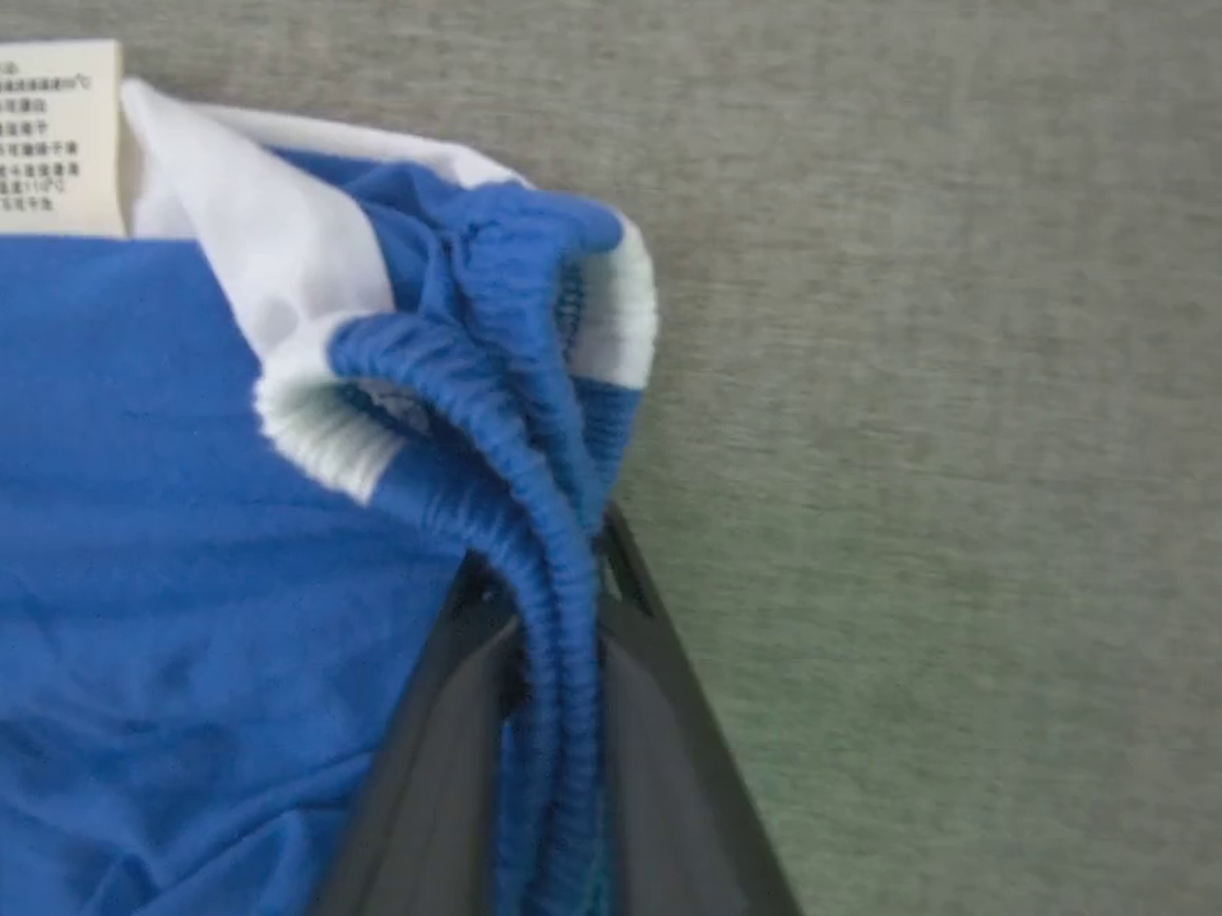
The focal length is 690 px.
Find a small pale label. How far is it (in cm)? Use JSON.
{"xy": [31, 105], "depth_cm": 9.7}
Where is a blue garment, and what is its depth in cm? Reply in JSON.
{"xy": [43, 631], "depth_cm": 10.6}
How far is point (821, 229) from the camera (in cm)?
10.0
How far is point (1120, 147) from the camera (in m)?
0.10
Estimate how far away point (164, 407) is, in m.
0.10
